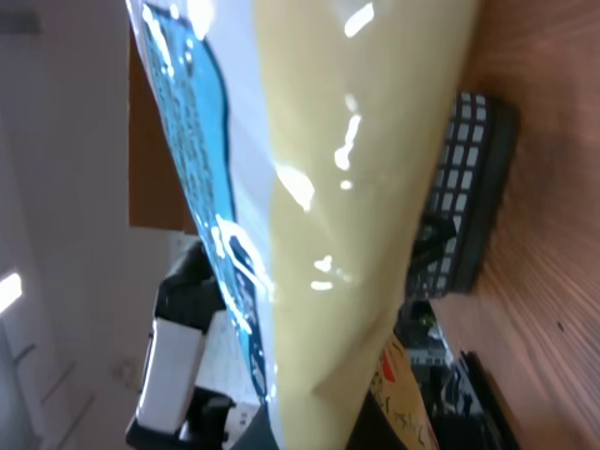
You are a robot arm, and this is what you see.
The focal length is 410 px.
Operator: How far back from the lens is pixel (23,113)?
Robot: 2.33 metres.
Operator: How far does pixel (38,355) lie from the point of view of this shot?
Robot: 2.71 metres.
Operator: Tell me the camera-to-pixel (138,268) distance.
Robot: 2.65 metres.
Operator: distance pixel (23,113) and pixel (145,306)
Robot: 1.34 metres.
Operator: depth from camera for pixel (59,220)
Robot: 2.51 metres.
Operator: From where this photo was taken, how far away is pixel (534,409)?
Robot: 0.45 metres.
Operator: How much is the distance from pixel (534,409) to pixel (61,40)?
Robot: 2.68 metres.
